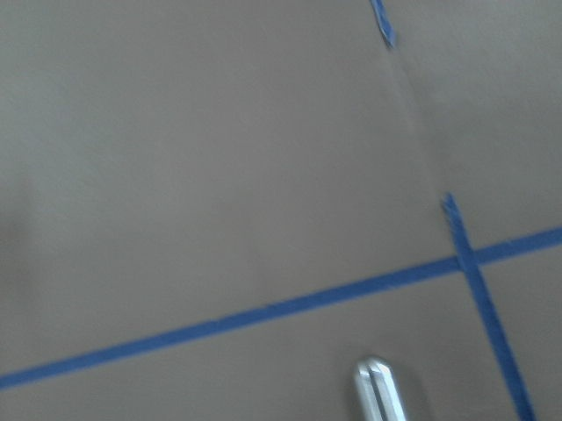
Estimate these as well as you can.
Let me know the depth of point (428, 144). 0.250 m.
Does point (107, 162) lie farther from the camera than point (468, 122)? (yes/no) Yes.
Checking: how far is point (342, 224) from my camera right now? 0.253 m.
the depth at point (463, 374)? 0.226 m.
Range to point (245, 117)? 0.278 m.
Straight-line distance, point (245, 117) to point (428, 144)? 0.120 m.
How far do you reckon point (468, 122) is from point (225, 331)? 0.198 m.
